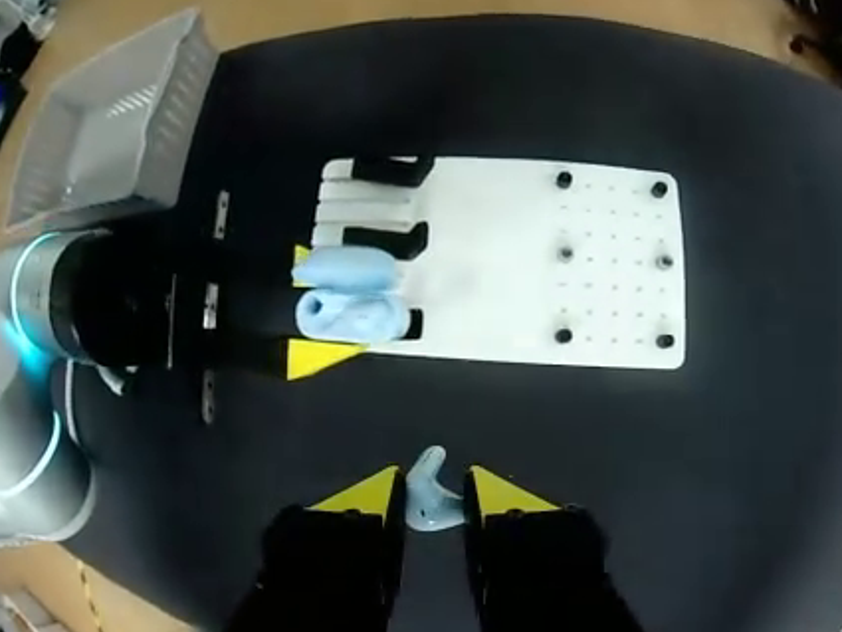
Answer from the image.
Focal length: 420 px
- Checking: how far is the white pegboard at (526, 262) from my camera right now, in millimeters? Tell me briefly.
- It's about 306 millimetres away.
